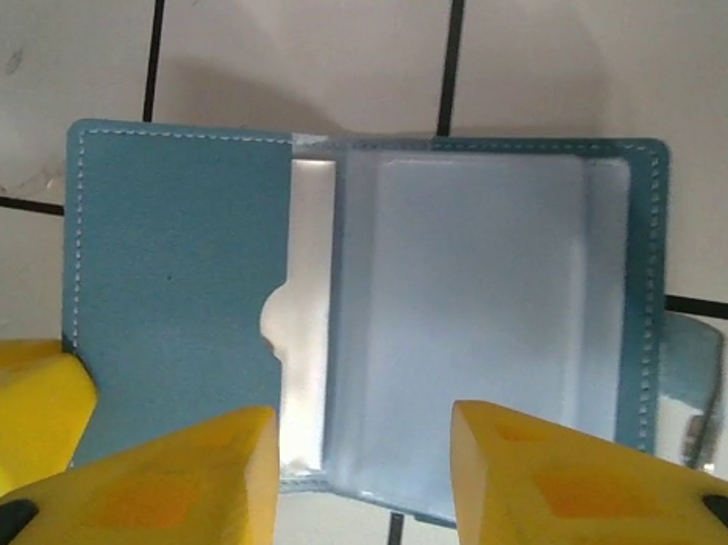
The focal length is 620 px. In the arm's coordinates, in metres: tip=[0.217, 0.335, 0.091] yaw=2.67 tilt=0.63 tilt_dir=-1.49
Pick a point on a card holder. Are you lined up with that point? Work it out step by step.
Card holder: pixel (474, 281)
Where the gripper would land, going straight down: (459, 355)
Offset right in the image: about 0.004 m
Offset up in the image: about 0.019 m
Image right, in the arm's axes = (cos(yaw), sin(yaw)) = (cos(2.67), sin(2.67)) = (-0.891, 0.454)
Image up, in the arm's axes = (-sin(yaw), cos(yaw)) = (-0.454, -0.891)
Move = offset right * image right + offset up * image up = 0.004 * (-0.891, 0.454) + 0.019 * (-0.454, -0.891) = (-0.012, -0.015) m
New position = tip + move = (0.217, 0.335) + (-0.012, -0.015) = (0.205, 0.320) m
Distance to move = sqrt((-0.012)^2 + (-0.015)^2) = 0.019 m
Lined up (within 0.02 m)? 0.019 < 0.02, so yes
